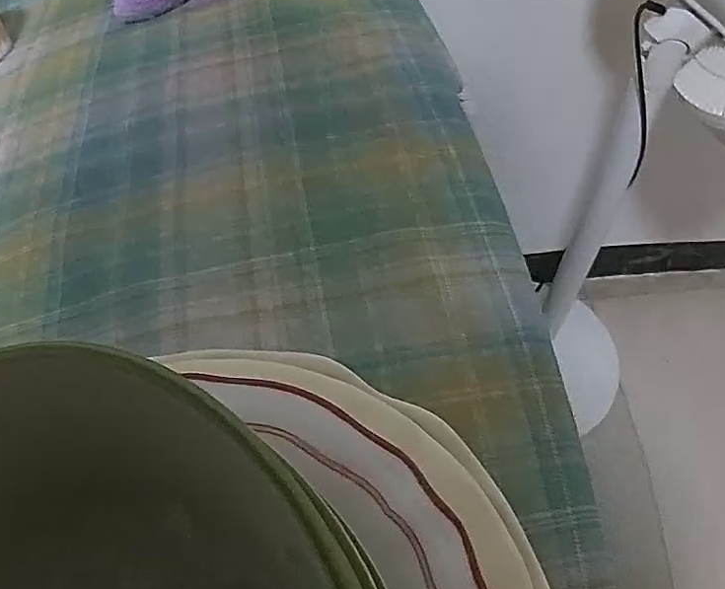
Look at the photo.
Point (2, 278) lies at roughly 28 cm from the camera.
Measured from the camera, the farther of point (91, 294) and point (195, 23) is point (195, 23).
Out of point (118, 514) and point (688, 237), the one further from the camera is point (688, 237).
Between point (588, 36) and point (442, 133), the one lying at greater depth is point (588, 36).
